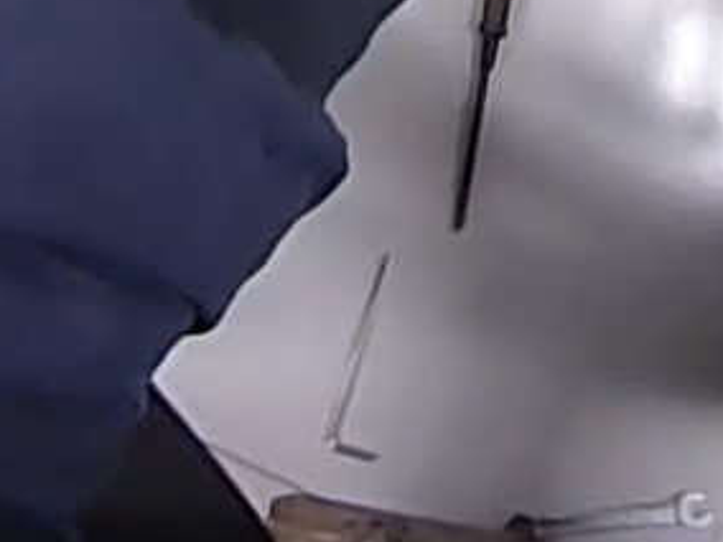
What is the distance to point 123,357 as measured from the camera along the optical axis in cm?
39.2

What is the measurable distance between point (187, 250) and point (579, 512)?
58.8cm

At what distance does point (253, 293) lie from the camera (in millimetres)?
899

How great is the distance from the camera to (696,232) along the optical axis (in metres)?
0.914

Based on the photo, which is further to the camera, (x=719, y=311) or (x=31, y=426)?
(x=719, y=311)

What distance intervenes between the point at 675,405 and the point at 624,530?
3.18 inches

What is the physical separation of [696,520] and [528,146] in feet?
0.815

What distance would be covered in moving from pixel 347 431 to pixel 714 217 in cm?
24.9

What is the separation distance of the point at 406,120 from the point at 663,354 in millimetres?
208

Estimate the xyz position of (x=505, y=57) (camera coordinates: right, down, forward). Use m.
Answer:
(0.082, -0.122, 0.888)

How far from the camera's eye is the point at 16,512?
37.6 cm

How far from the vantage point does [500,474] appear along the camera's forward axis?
36.24 inches

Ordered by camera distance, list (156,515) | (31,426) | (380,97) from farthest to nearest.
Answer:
1. (380,97)
2. (156,515)
3. (31,426)

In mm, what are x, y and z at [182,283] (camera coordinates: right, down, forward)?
(-42, 3, 389)

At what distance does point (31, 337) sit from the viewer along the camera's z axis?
356 millimetres

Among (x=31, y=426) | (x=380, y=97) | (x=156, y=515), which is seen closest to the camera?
(x=31, y=426)

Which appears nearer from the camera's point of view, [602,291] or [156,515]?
[156,515]

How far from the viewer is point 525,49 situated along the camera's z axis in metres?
0.887

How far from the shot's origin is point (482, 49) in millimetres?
884

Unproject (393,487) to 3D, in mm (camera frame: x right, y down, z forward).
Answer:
(19, 125, 913)

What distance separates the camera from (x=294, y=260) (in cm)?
90.0

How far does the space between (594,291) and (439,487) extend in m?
0.146

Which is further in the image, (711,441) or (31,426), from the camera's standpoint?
(711,441)
